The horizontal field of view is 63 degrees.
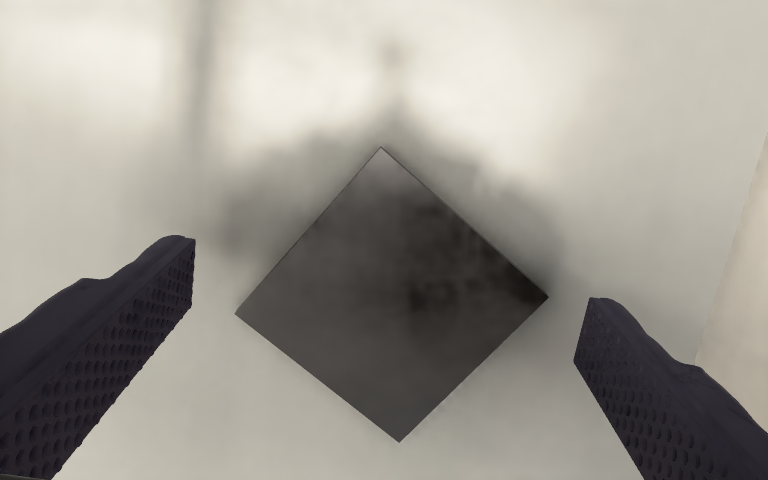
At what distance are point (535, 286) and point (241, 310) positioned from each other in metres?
0.116

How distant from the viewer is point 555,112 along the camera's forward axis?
9.17 inches

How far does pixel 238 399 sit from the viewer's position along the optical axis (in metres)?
0.267

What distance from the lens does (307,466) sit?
0.906 feet

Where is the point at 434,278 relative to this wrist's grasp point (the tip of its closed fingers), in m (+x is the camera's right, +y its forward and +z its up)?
(0.018, 0.038, 0.005)

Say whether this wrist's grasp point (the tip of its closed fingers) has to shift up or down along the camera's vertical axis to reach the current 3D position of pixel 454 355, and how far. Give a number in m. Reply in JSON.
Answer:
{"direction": "down", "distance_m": 0.026}

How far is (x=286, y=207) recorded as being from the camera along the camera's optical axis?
0.244 metres

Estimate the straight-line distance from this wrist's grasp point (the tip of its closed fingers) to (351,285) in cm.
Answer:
4.2

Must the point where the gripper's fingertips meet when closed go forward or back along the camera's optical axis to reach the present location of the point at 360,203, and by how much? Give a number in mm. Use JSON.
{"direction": "forward", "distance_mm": 30}

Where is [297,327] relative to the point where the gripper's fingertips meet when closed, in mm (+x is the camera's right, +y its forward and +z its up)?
(-36, 44, -15)

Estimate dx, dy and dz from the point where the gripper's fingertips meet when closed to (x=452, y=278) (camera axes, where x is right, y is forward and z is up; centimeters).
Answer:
(2.5, 3.8, 0.5)

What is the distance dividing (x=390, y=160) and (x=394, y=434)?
0.116m

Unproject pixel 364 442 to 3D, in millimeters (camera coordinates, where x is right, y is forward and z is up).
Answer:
(-8, 273, -88)

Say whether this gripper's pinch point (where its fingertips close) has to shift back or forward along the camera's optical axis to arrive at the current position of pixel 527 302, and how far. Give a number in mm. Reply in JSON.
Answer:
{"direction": "forward", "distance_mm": 40}

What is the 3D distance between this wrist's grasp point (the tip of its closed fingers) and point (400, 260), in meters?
0.038

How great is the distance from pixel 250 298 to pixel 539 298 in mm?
114

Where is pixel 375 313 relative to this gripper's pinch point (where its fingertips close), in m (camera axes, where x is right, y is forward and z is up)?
(-0.005, 0.042, -0.009)

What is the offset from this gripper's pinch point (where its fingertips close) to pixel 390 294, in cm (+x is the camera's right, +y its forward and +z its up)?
(0.1, 4.0, -0.1)

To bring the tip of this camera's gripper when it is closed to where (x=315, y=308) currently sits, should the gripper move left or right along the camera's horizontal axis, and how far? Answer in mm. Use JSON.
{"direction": "left", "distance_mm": 29}

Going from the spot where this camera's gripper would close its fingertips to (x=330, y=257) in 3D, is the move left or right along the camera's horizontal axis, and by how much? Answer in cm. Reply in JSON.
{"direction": "left", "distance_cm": 2.2}
